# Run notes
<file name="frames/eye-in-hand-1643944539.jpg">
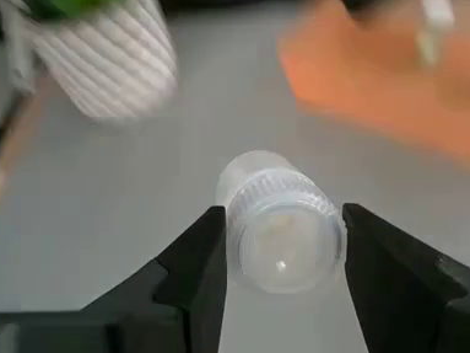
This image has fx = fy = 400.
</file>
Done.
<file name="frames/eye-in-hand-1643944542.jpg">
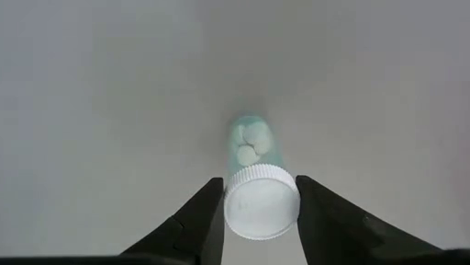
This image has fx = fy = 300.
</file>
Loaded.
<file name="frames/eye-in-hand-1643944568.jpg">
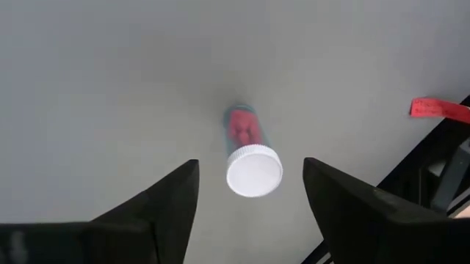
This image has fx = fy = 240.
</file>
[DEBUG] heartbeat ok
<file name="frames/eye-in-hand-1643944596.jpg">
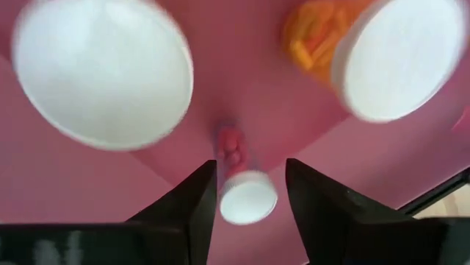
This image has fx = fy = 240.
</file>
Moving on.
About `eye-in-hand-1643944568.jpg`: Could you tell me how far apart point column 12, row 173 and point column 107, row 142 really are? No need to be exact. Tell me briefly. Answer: It comes to 83 mm.
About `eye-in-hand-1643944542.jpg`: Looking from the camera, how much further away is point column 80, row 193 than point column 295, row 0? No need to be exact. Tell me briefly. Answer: Close to 49 mm.
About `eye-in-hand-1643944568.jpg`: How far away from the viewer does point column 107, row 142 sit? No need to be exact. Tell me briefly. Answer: Somewhere near 172 mm.
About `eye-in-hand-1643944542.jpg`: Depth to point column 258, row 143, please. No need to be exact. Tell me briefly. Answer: Its depth is about 129 mm.
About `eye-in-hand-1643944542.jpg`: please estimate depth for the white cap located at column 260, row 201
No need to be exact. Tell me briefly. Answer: Somewhere near 92 mm.
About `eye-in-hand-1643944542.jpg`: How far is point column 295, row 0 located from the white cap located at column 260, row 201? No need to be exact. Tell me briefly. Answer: Looks like 83 mm.
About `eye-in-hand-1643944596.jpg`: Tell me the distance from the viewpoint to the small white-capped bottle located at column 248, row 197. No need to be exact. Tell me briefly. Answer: I'd estimate 95 mm.
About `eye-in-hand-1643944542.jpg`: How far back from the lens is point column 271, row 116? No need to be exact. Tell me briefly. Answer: Around 145 mm.
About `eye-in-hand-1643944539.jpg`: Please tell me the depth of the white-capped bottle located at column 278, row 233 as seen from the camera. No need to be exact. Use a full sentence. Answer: The camera is 96 mm from the white-capped bottle located at column 278, row 233.
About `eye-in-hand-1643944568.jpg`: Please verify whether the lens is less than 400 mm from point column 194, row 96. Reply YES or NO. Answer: YES
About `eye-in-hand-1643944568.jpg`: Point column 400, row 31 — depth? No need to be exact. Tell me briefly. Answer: Maybe 143 mm.
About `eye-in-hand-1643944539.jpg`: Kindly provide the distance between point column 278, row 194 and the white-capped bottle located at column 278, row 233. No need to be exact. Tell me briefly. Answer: My estimate is 9 mm.
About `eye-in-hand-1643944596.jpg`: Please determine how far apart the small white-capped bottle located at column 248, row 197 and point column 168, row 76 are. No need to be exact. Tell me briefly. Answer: Looks like 57 mm.
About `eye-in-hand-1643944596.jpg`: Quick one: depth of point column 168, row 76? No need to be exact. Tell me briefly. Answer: It's 63 mm away.
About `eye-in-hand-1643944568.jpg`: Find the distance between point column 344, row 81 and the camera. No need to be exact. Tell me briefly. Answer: 158 mm.
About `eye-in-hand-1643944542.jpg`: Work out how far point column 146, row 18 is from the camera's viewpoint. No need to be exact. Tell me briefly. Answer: It's 130 mm away.
